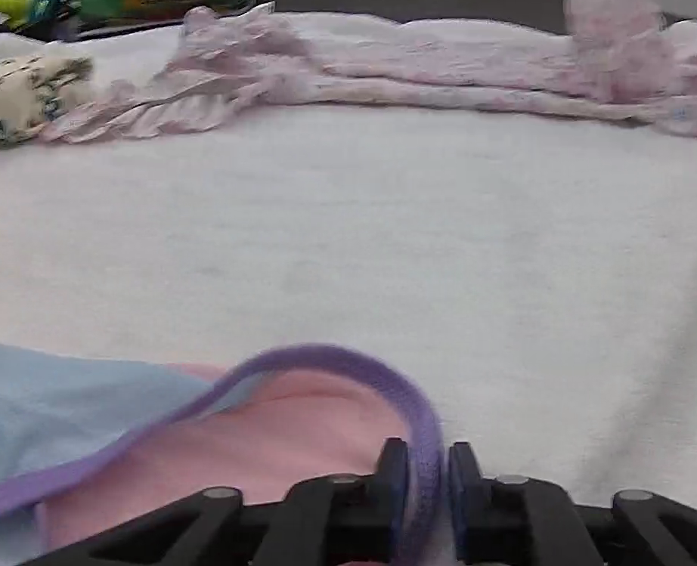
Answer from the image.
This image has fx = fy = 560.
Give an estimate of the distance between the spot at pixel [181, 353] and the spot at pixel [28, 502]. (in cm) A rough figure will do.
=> About 9 centimetres, straight-line.
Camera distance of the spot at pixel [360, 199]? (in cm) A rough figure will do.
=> 29 centimetres, roughly.
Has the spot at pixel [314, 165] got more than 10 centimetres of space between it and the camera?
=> yes
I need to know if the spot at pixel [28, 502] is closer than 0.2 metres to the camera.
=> yes
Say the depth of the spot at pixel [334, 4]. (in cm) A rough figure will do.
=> I'd estimate 74 centimetres.
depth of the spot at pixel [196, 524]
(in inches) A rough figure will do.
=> That's 3 inches.
